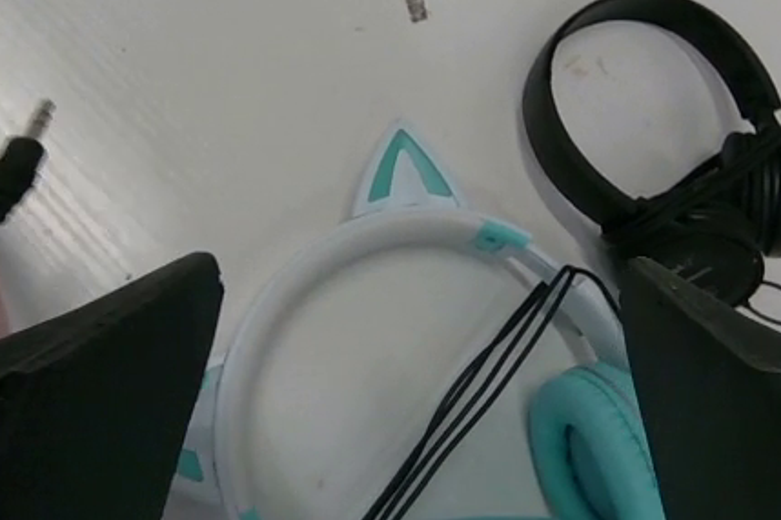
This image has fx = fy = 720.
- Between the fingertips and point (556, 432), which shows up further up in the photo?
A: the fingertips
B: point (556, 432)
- A
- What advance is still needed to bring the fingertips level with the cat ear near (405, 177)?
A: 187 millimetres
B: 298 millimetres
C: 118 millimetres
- C
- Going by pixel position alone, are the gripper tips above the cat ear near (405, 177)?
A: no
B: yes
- A
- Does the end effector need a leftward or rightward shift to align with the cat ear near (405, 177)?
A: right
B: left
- B
